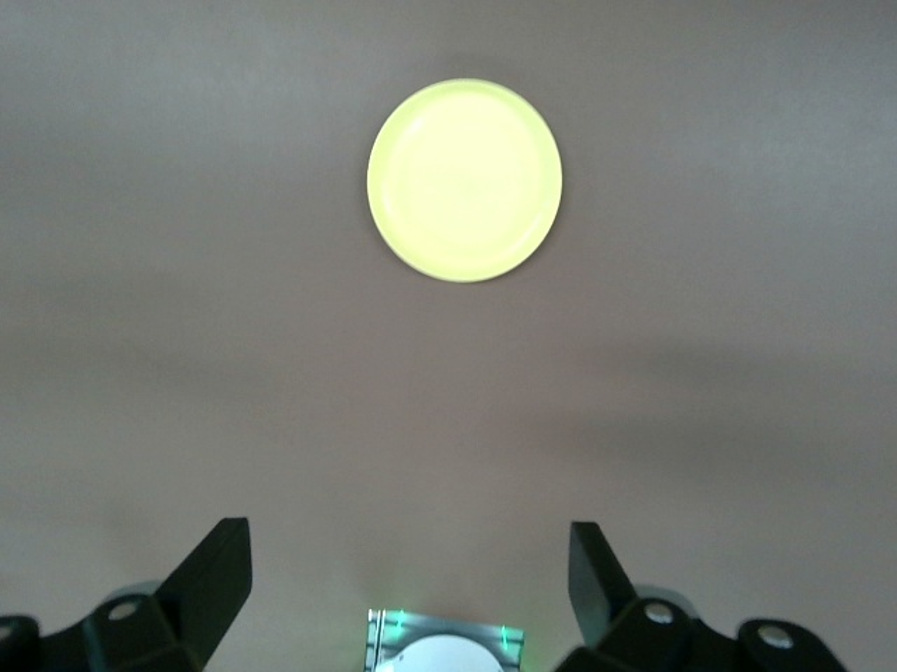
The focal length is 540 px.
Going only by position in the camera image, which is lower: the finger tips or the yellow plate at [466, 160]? The finger tips
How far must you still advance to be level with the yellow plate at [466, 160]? 37.7 centimeters
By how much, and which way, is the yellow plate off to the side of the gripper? Right 2.8 centimeters
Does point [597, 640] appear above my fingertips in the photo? No
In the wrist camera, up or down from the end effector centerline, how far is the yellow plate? Up 18.7 centimeters
